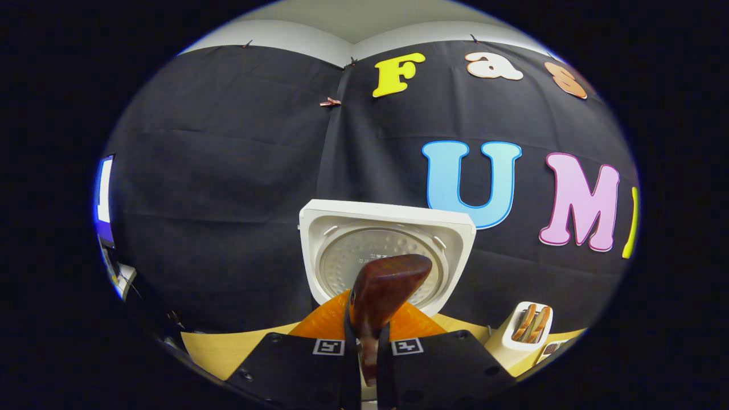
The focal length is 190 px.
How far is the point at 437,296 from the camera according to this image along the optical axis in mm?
242

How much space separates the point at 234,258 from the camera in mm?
614

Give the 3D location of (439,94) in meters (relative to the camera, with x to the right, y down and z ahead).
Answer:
(0.277, -0.492, 0.515)

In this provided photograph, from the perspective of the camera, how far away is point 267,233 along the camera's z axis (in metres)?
0.739

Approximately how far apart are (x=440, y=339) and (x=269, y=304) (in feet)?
3.148

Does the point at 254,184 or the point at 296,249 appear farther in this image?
the point at 296,249

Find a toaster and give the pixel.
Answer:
(524,336)

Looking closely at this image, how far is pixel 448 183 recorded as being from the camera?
0.528m

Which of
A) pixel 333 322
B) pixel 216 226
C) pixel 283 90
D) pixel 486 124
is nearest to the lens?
pixel 333 322

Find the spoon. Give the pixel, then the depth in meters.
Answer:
(381, 290), 0.075 meters

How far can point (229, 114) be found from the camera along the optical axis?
1.704 ft

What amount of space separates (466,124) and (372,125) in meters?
0.401

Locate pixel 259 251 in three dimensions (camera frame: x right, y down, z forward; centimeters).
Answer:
(-48.0, 21.3, 70.5)

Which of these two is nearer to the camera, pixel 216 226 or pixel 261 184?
pixel 216 226

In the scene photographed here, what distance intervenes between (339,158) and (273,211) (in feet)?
1.369

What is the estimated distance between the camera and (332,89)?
873 mm

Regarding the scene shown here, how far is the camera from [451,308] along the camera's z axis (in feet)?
1.655

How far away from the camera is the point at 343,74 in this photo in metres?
0.838

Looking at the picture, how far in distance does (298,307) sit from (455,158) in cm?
108.2
